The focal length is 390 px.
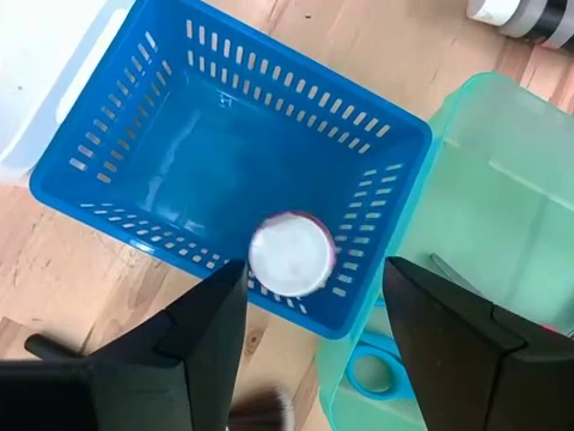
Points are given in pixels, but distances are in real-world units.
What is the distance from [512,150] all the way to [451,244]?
0.232ft

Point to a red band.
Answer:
(289,254)

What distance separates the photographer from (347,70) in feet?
0.812

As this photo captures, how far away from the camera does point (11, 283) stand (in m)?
0.208

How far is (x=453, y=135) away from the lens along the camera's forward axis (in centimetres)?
25.1

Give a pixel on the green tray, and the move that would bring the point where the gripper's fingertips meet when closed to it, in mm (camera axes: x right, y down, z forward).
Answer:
(529,180), offset (150, -41, 148)

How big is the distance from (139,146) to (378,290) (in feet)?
0.496

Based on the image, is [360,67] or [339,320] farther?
[360,67]

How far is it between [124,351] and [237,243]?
0.543ft

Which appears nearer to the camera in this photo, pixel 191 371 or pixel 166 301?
pixel 191 371

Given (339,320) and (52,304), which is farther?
(52,304)

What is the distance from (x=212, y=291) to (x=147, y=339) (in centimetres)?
2.2

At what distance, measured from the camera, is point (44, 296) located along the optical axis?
0.688ft

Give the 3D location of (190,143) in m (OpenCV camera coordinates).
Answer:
(-0.056, -0.042, 0.227)

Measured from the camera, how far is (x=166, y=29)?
0.197m

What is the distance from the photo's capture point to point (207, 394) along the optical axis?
0.229 ft

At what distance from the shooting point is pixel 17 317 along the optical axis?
20.7 cm

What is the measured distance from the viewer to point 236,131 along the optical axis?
23.2 cm

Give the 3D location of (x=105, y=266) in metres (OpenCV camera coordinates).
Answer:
(-0.100, 0.028, 0.216)
